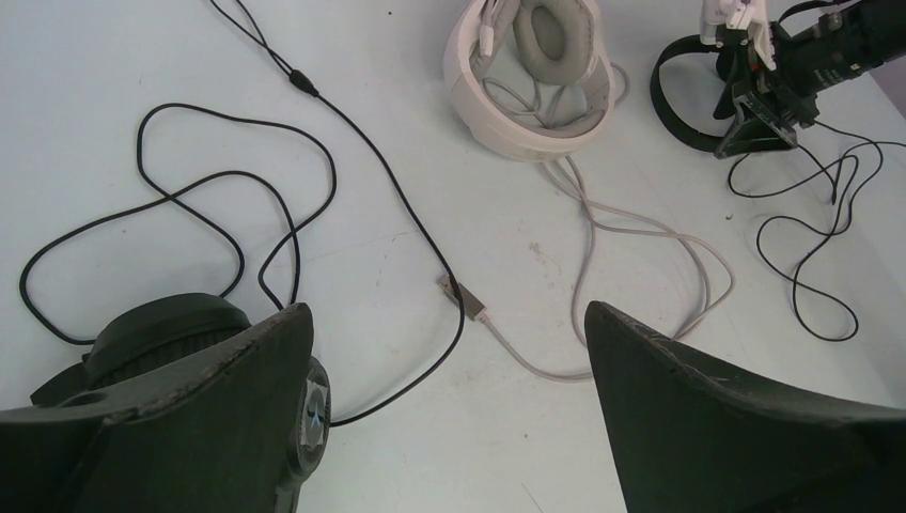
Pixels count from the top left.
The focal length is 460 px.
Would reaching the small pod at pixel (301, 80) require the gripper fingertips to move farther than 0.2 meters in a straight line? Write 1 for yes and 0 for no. 1
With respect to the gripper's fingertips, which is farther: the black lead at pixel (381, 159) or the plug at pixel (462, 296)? The black lead
